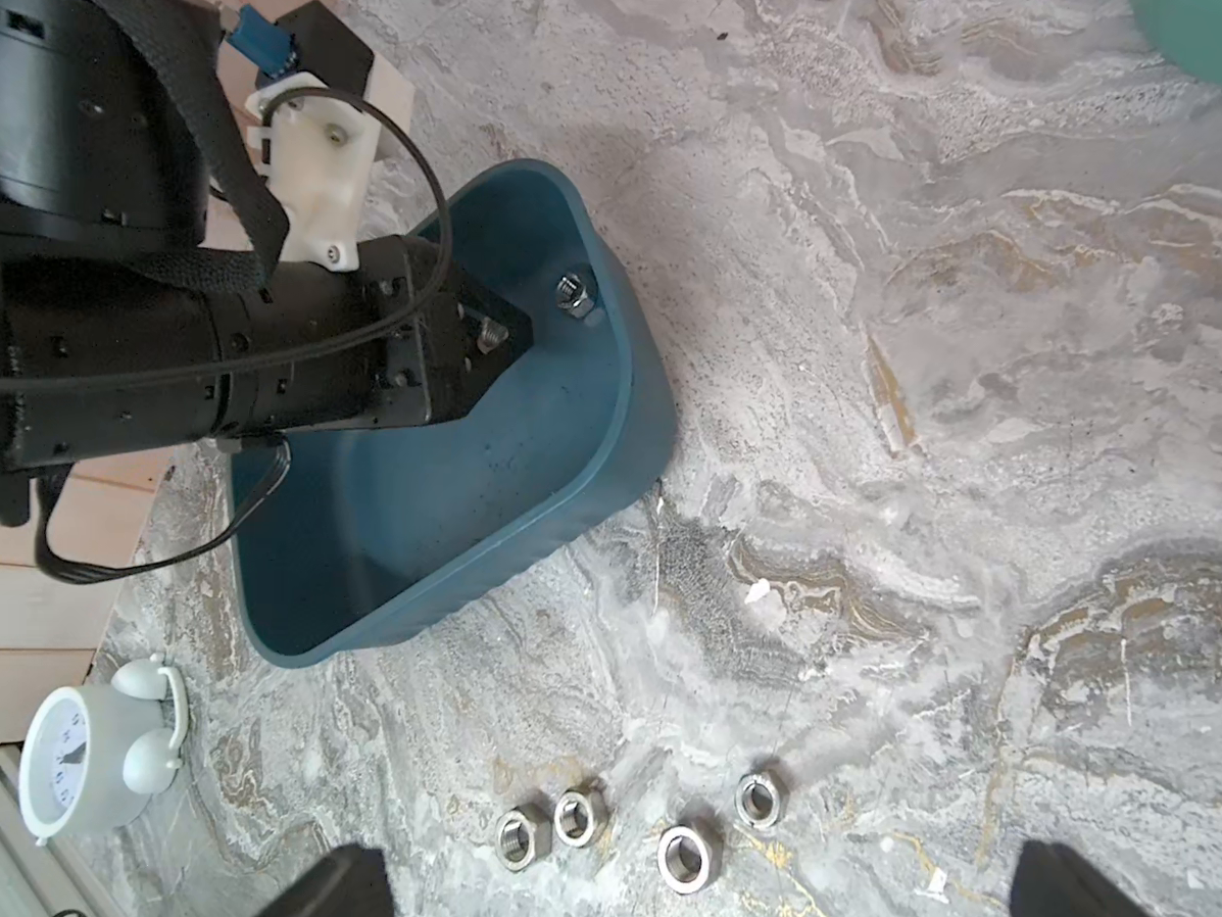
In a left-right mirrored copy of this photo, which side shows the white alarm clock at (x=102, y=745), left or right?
right

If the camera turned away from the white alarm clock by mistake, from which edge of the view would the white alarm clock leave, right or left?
left

